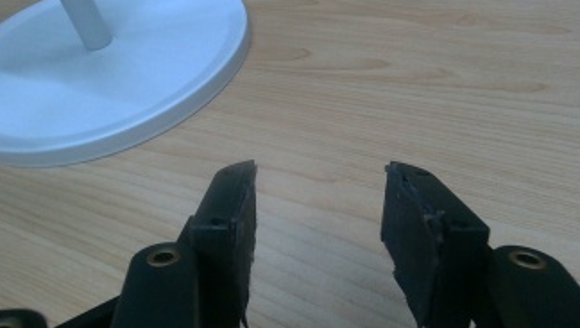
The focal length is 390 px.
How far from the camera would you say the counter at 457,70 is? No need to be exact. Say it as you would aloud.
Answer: Nine inches.
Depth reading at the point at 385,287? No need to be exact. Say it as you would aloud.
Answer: Six inches.
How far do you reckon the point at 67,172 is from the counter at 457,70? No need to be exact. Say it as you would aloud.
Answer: Nine inches.
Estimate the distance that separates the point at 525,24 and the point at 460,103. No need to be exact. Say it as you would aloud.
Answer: Four inches.
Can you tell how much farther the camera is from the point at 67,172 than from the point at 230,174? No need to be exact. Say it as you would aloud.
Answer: Four inches.
